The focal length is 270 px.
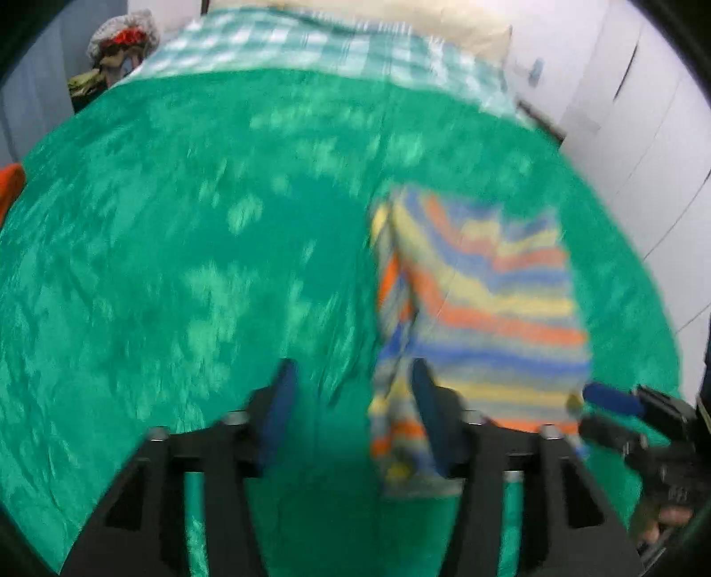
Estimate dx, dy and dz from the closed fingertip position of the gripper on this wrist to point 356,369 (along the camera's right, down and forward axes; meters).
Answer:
(0.004, 0.018, 0.058)

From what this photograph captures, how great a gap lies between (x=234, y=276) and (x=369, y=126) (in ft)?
1.169

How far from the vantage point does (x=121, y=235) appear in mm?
218

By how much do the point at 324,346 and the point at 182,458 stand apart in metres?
0.137

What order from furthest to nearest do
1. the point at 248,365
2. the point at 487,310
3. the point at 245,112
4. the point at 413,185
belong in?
the point at 245,112, the point at 413,185, the point at 487,310, the point at 248,365

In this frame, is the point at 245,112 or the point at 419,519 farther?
the point at 245,112

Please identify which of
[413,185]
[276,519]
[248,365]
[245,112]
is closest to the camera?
[276,519]

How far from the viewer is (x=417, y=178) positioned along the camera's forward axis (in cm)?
32.6

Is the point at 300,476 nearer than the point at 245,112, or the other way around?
the point at 300,476

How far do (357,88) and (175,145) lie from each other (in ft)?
1.550

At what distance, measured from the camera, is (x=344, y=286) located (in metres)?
0.222

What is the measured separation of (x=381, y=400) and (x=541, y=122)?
69.65 inches

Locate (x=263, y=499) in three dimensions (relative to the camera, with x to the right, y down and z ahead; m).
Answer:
(-0.055, 0.129, 0.131)

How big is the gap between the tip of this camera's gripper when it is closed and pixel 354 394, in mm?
59

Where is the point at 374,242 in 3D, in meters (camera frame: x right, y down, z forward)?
(0.021, -0.046, 0.241)

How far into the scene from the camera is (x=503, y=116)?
69.1 cm

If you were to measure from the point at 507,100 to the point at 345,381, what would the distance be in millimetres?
1341

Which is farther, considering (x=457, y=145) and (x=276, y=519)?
(x=457, y=145)

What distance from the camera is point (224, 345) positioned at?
0.182 metres

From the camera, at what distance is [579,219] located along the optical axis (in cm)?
37.5

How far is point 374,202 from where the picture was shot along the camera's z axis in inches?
11.16

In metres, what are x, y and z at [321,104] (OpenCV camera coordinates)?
(-0.059, -0.371, 0.443)

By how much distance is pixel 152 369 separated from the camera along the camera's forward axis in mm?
160

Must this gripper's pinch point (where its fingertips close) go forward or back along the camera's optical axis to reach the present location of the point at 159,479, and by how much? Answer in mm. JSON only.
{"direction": "back", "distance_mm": 82}

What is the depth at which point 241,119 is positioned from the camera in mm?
379

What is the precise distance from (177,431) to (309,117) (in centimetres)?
47.6

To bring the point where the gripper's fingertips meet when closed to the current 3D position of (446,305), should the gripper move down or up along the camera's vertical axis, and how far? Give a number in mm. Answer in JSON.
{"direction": "up", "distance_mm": 26}
